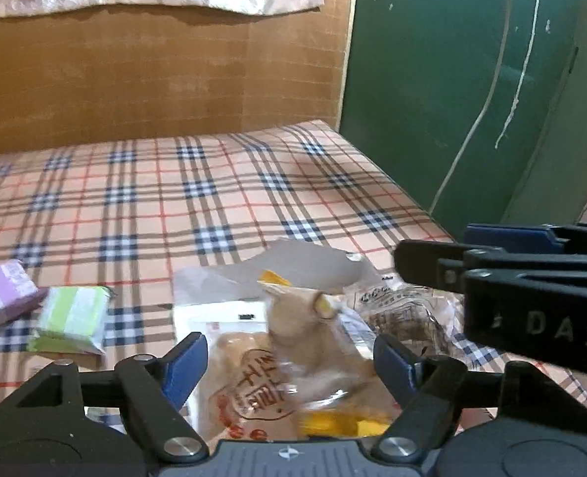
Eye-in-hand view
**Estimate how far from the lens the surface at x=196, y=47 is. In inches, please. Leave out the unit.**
26.8

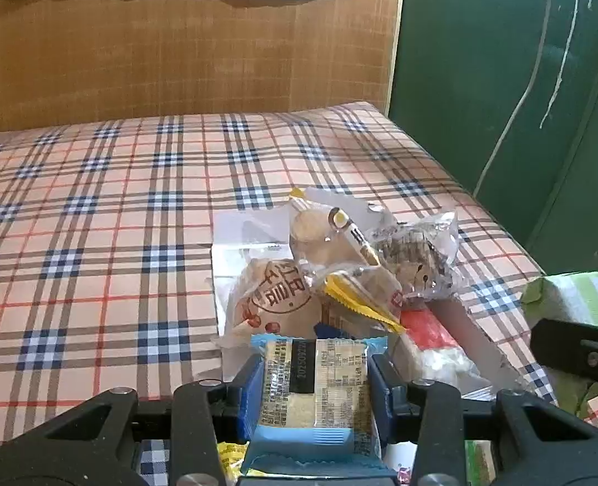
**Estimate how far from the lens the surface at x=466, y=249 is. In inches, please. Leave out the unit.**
16.1

